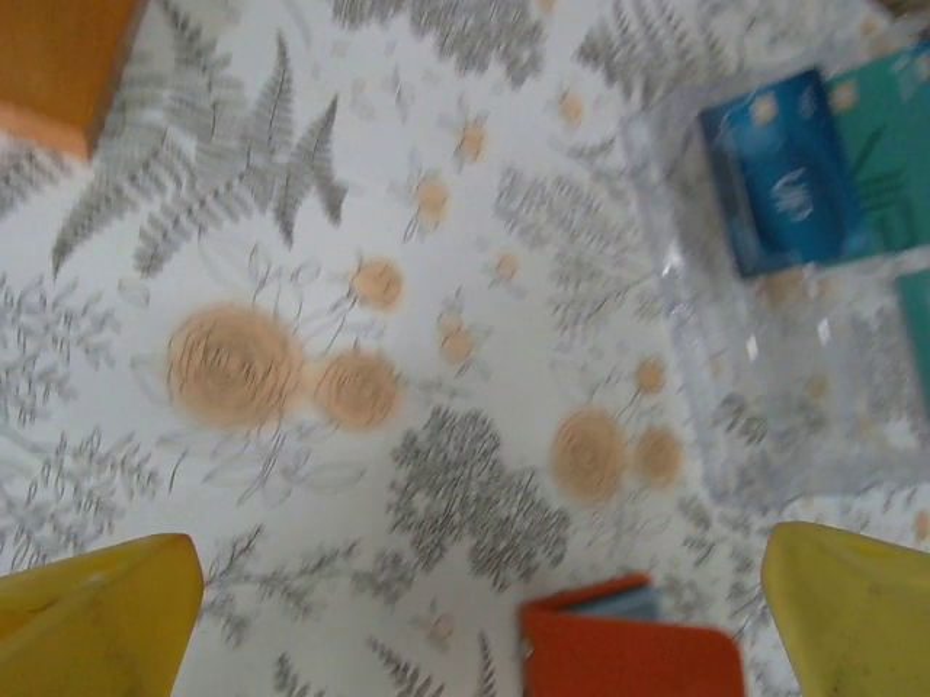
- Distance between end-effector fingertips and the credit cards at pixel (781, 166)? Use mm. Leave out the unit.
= 248
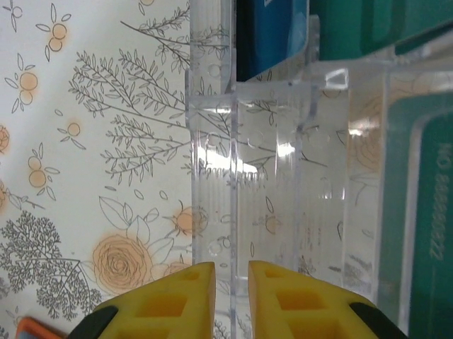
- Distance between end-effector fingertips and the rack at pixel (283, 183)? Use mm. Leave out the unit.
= 67
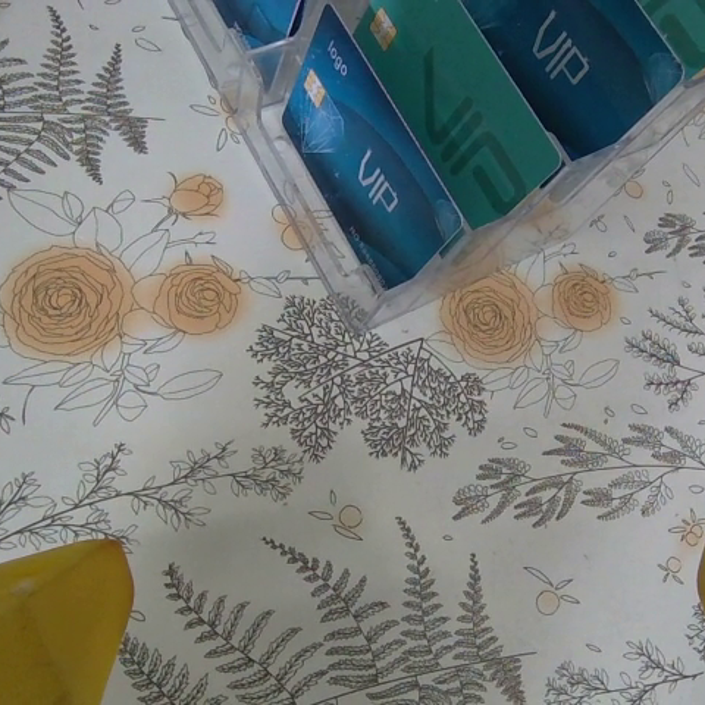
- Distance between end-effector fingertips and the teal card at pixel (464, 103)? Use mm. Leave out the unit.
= 134
